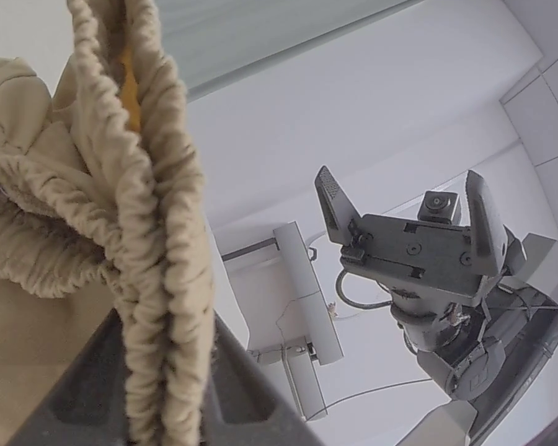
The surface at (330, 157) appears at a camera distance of 2.06 m.
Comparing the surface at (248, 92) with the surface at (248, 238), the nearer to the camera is the surface at (248, 92).
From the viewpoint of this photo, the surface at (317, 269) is 2.60 m away.
